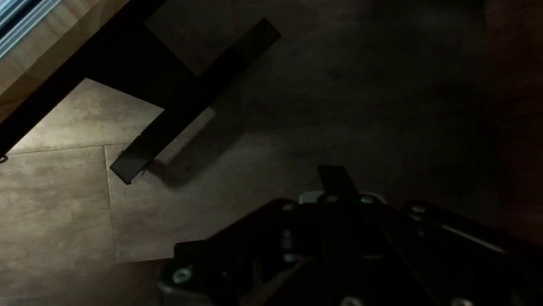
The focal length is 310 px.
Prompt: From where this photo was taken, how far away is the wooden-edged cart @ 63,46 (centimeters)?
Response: 30.1 centimeters

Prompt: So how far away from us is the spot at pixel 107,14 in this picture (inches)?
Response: 12.2 inches

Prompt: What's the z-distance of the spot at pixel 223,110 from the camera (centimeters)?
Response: 105.2 centimeters

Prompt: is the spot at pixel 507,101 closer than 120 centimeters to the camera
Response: Yes

